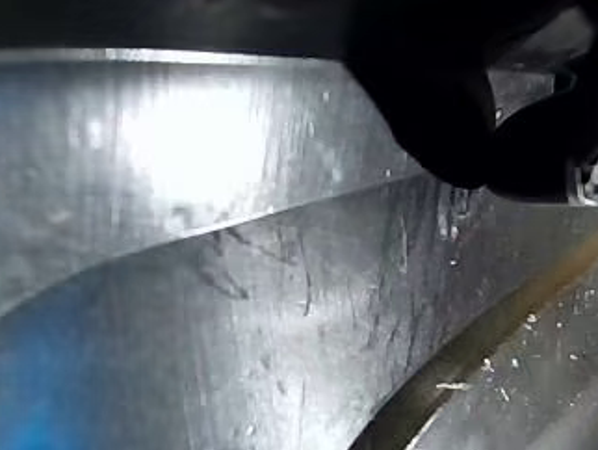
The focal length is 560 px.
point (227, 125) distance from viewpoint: 10.4 cm
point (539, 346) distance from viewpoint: 16.3 cm
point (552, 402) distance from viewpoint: 16.8 cm
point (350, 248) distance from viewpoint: 12.2 cm
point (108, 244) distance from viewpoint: 9.5 cm
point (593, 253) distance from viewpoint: 18.1 cm
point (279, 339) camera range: 11.2 cm
